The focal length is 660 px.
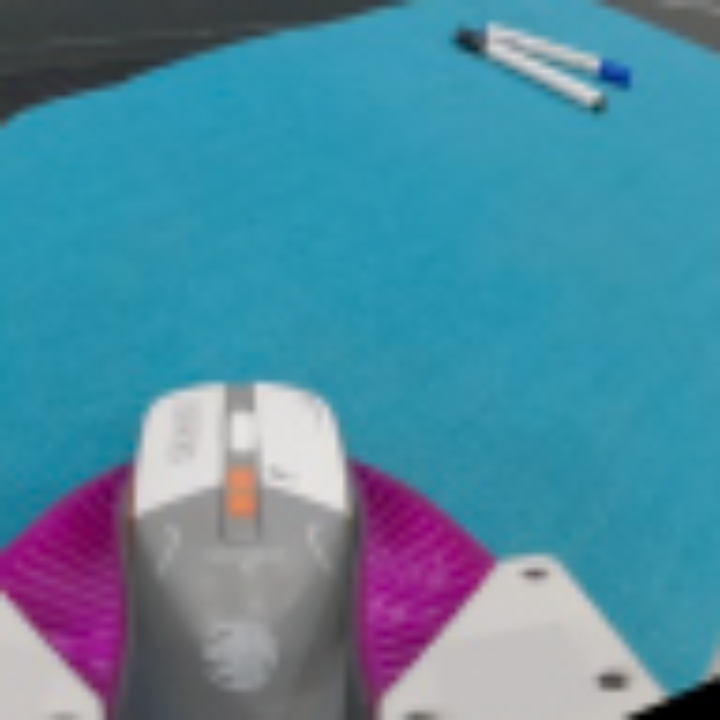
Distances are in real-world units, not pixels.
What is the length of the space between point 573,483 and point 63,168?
297mm

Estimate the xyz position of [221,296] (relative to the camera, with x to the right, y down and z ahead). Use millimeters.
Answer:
(-58, -26, 270)

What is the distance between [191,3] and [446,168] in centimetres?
45.6

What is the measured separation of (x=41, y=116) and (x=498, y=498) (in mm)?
354

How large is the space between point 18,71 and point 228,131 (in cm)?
42.8

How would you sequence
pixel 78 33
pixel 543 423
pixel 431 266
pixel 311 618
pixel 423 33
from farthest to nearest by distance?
pixel 78 33 > pixel 423 33 > pixel 431 266 > pixel 543 423 > pixel 311 618

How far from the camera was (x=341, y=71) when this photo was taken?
0.453 metres

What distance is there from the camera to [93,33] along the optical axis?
618 millimetres

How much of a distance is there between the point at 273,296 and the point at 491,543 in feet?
0.446

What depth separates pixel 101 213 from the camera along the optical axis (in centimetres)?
29.9

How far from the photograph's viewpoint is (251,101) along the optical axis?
1.314 feet

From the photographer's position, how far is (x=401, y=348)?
265mm

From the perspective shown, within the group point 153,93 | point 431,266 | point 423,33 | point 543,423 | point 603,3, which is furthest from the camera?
point 603,3

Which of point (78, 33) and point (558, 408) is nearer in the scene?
point (558, 408)

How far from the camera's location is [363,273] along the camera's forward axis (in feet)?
0.961

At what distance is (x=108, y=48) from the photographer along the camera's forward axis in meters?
0.636

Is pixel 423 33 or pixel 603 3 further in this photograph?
pixel 603 3

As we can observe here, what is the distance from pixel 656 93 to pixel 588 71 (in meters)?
0.070

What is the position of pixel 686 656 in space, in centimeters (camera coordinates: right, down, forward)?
(11.6, 10.8, 18.7)

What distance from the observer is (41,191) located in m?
0.305

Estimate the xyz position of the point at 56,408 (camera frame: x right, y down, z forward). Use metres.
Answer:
(-0.107, 0.021, 0.218)

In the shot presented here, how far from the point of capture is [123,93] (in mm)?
399

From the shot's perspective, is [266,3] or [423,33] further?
[266,3]
